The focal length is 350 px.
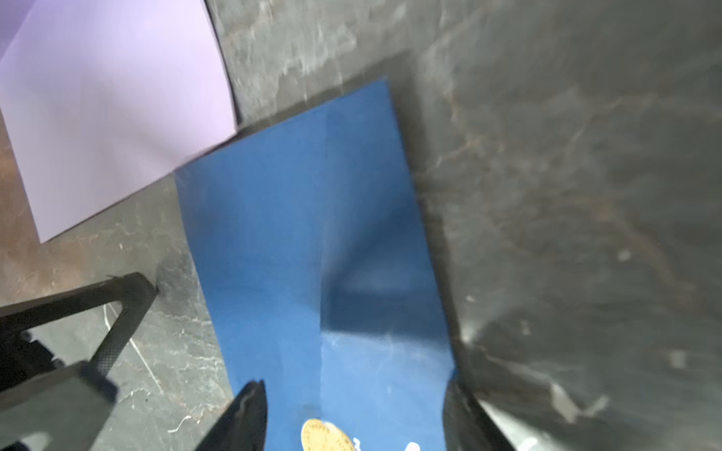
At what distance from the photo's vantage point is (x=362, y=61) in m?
0.095

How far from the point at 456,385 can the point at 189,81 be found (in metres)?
0.133

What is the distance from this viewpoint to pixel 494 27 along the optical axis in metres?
0.077

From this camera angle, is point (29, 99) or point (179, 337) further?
point (29, 99)

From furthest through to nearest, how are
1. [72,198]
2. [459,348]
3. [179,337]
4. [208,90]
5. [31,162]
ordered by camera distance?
[31,162]
[72,198]
[179,337]
[208,90]
[459,348]

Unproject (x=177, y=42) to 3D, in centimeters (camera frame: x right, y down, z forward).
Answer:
(-7.0, -6.6, 12.8)

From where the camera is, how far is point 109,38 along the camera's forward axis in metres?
0.150

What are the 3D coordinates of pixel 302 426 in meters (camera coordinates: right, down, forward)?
(-0.022, 0.071, 0.138)

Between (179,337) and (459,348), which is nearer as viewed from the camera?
(459,348)

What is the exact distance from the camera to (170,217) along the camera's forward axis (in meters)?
0.158

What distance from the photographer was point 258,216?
126 mm

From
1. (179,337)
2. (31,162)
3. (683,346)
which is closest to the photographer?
(683,346)

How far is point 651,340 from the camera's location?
0.078 meters

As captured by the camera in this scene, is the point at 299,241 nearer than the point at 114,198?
Yes

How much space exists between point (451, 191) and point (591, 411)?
60 millimetres

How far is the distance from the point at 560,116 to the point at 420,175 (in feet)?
0.115

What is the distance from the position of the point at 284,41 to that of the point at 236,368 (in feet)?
0.412

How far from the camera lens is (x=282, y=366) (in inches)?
5.36

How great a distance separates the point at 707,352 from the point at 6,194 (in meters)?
0.389

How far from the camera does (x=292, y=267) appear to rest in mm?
122

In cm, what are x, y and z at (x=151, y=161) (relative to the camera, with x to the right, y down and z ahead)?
(-9.5, -2.8, 15.5)

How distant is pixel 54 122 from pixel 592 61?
25.7 centimetres

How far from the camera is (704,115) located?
0.064 m
